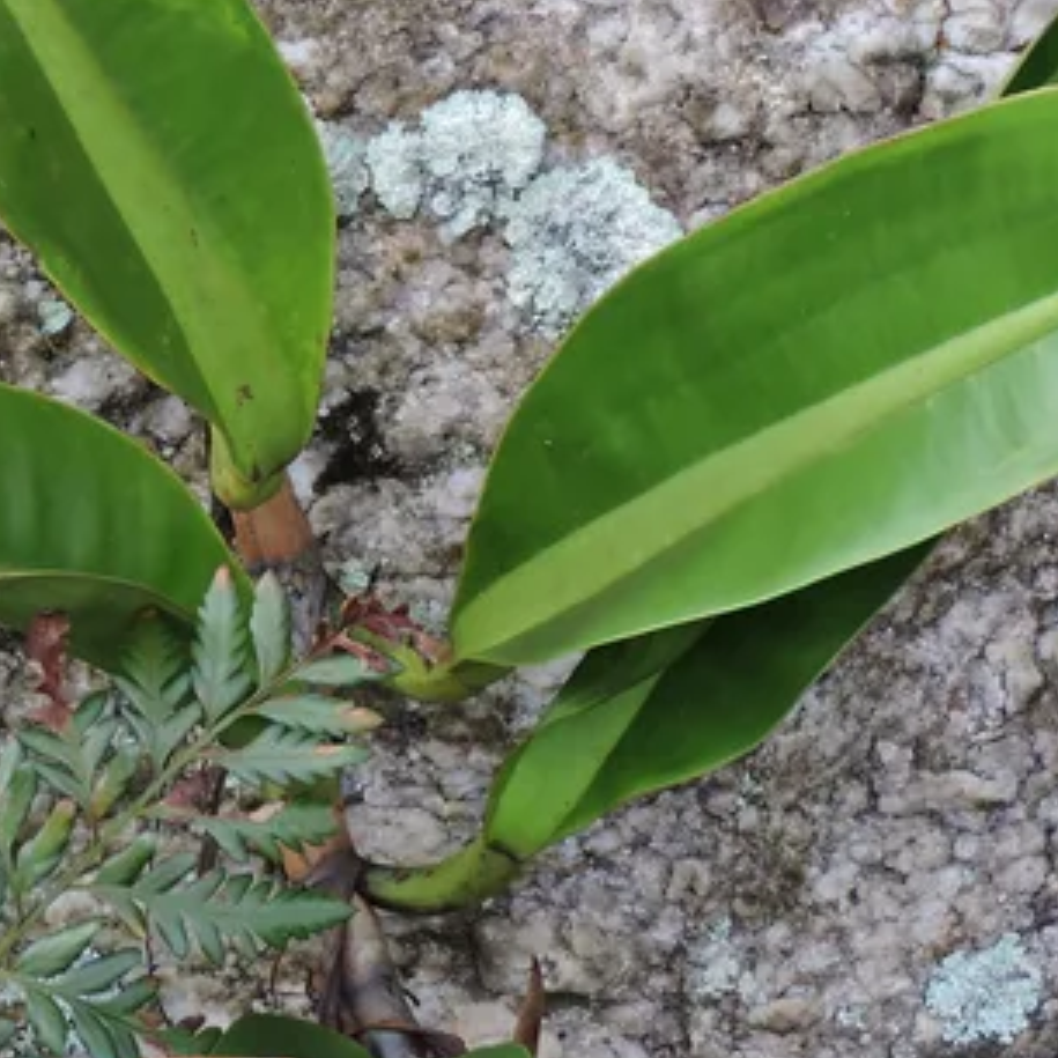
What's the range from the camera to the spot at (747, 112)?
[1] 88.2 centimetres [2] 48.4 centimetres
[2] 48.4 centimetres

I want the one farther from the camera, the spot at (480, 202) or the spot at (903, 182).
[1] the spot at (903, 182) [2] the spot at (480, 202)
[2] the spot at (480, 202)

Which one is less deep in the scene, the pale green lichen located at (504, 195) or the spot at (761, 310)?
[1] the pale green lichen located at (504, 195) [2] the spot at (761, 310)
[2] the spot at (761, 310)

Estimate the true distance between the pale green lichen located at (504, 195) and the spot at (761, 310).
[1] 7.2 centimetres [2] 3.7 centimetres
[1] 7.2 centimetres

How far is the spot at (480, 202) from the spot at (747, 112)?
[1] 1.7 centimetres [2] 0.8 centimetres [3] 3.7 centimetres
[3] 3.7 centimetres

